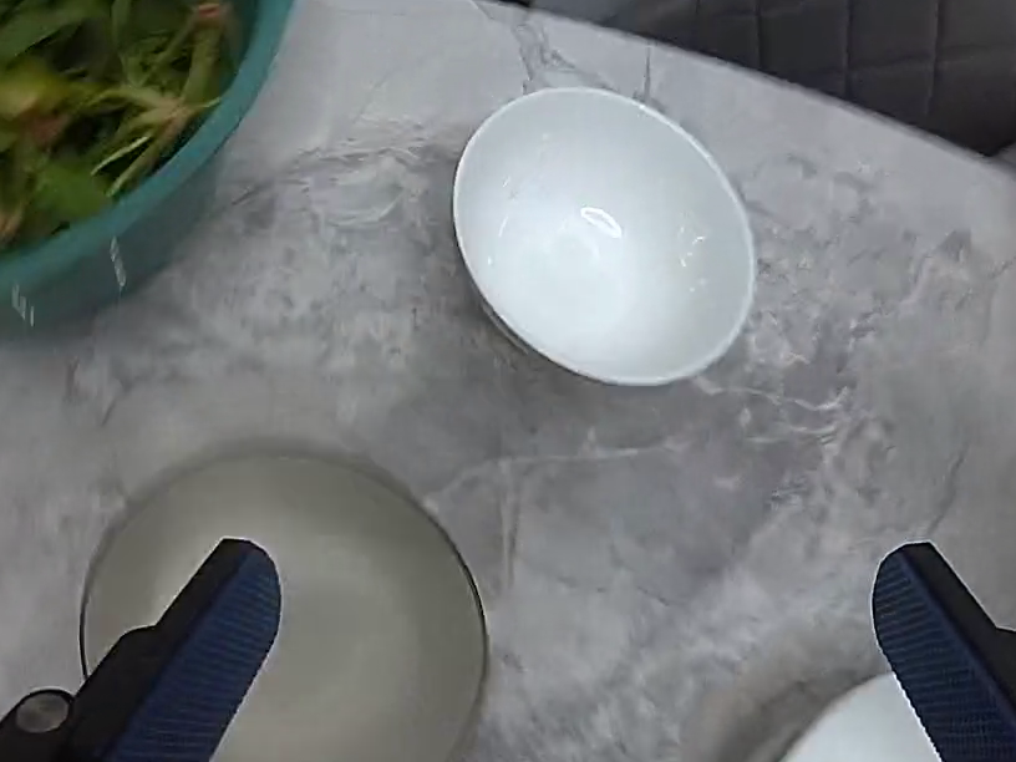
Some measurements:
(1) Is the white bowl at (600, 227) more than 0.076 meters wide, edge to edge?
Solution: Yes.
(2) How far is the white plate at (359, 705) to the white bowl at (600, 227)? [meters]
Solution: Approx. 0.216 meters.
(3) Can you see whether the white plate at (359, 705) or the white bowl at (600, 227) is farther from the camera?
Solution: The white bowl.
